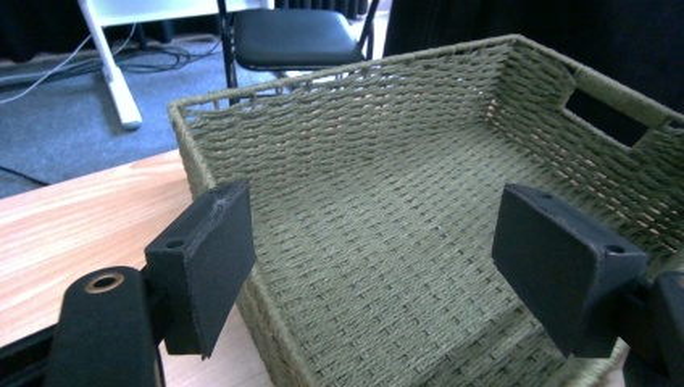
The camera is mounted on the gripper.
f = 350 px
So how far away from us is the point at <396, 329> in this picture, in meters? Maybe 0.257 m.
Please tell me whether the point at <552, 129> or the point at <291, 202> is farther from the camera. That's the point at <552, 129>.
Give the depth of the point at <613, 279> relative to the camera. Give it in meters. It's about 0.067 m away.
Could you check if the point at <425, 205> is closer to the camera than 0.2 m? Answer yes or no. no
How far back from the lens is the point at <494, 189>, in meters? The point at <494, 189> sits about 0.375 m away.
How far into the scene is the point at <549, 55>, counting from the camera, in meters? I'd estimate 0.368 m.
